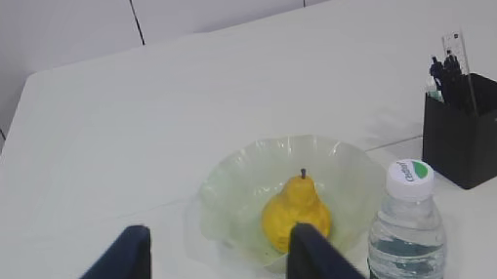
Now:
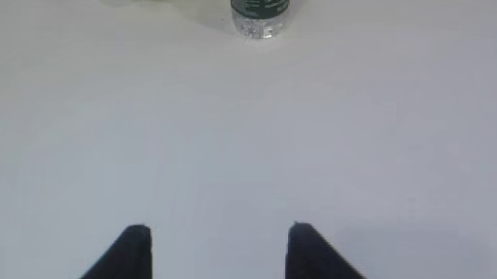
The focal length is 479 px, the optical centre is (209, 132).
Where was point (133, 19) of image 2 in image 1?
out of view
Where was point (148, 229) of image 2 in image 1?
on the gripper
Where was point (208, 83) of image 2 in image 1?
out of view
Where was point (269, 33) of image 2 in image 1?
out of view
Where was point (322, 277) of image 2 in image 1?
on the gripper
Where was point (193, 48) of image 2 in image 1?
out of view
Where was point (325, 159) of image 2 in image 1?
out of view
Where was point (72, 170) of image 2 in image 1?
out of view
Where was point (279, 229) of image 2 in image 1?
out of view
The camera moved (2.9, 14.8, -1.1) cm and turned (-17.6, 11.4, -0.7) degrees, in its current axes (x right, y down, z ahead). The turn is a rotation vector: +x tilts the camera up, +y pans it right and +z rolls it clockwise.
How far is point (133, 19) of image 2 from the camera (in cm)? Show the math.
Same point in image 1: out of view, so can't triangulate
Depth by eye: about 54.1 cm
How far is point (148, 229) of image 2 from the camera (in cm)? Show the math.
Same point in image 1: it moves with the camera, so can't triangulate
Depth by eye: about 37.4 cm
